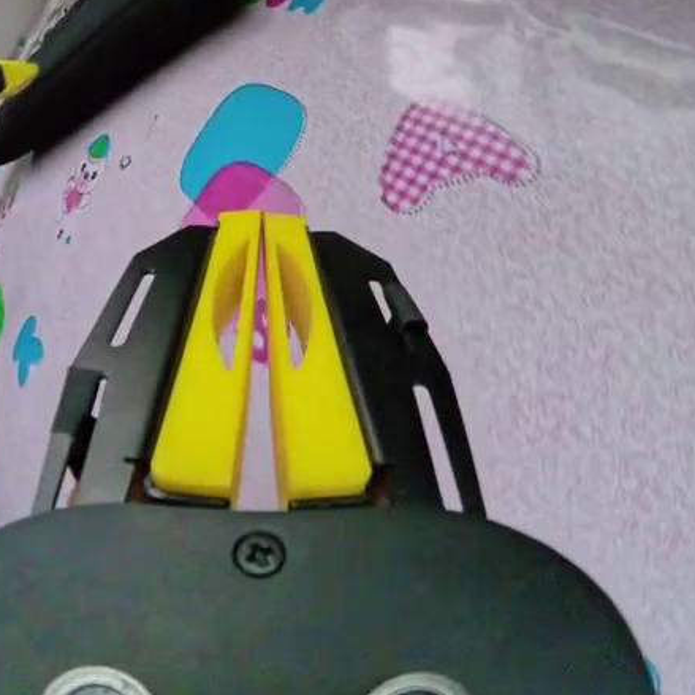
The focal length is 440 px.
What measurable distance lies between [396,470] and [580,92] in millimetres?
243

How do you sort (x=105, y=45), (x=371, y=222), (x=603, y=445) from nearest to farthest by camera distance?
(x=603, y=445) < (x=371, y=222) < (x=105, y=45)

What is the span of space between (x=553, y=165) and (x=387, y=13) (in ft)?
0.64

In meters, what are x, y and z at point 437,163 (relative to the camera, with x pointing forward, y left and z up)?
(0.250, -0.057, 0.106)

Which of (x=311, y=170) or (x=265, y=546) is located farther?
(x=311, y=170)

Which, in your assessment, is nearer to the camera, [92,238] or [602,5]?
[602,5]

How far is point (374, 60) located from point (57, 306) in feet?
1.42

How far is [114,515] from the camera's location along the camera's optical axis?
0.170ft

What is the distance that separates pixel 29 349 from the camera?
461mm

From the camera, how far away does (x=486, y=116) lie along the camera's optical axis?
237mm

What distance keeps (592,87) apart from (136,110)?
494mm

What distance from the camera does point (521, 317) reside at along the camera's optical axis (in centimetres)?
21.8

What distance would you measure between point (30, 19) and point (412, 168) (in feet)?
5.36

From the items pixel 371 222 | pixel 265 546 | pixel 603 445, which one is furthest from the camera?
pixel 371 222

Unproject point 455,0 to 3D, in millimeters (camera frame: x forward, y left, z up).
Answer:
(254, -91, 240)

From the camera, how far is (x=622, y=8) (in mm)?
195

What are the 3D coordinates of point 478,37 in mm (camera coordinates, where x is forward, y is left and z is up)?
(244, -98, 196)

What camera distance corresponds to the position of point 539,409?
20.9 centimetres

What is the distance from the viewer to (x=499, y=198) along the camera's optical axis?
0.23 meters

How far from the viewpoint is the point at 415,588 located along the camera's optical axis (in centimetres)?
5.3

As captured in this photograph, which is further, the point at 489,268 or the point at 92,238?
the point at 92,238

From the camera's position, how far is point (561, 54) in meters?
0.22

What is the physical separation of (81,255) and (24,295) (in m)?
0.15
